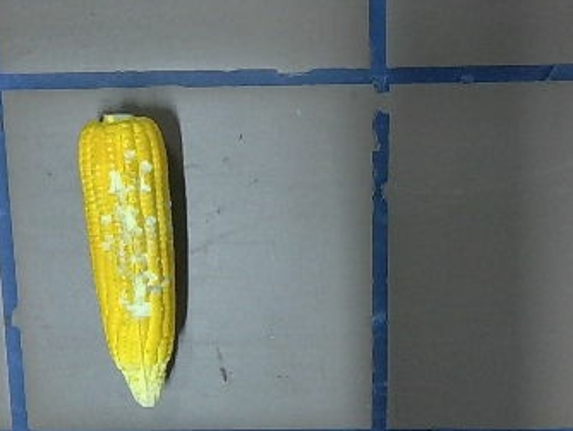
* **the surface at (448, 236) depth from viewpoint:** 499 mm
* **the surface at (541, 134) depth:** 482 mm
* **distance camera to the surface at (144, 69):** 480 mm
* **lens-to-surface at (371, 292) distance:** 510 mm
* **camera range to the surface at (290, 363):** 523 mm
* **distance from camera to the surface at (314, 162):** 491 mm
